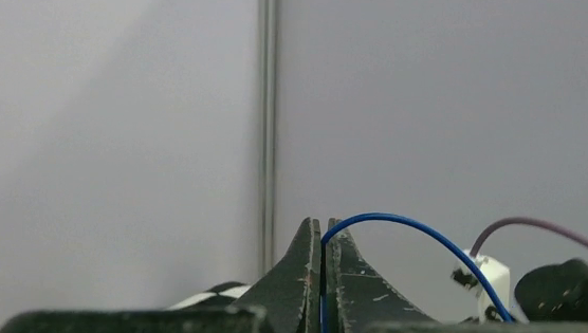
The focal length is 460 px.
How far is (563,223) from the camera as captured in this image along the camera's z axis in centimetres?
72.1

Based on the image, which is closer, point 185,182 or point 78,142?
point 78,142

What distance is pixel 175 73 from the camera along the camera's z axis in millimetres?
813

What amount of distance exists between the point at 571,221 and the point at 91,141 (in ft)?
2.524

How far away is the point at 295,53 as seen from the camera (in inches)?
36.98

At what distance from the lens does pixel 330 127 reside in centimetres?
93.4

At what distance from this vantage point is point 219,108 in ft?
3.005

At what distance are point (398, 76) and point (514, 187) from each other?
28.2cm

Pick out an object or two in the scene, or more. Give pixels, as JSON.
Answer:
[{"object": "cable", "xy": [421, 227]}]

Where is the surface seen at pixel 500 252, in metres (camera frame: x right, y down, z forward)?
(0.371, 0.154, 0.793)

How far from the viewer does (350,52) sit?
86.7cm

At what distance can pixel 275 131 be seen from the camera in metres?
1.017

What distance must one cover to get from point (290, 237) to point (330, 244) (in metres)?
0.959

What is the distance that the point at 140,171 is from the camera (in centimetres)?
79.1

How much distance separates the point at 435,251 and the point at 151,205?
533mm

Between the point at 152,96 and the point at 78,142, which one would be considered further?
the point at 152,96

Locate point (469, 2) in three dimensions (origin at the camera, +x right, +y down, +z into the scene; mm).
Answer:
(284, -266, 724)

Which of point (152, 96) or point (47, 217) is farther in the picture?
point (152, 96)
